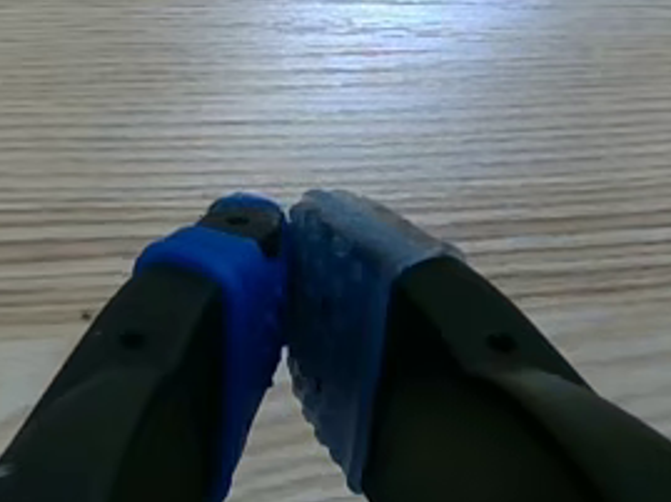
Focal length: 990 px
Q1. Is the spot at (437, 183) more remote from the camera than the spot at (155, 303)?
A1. Yes.

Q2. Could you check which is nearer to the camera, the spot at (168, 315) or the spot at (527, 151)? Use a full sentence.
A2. Between the spot at (168, 315) and the spot at (527, 151), the lens is nearest to the spot at (168, 315).

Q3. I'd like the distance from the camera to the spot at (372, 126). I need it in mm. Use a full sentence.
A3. In this image, the depth of the spot at (372, 126) is roughly 184 mm.

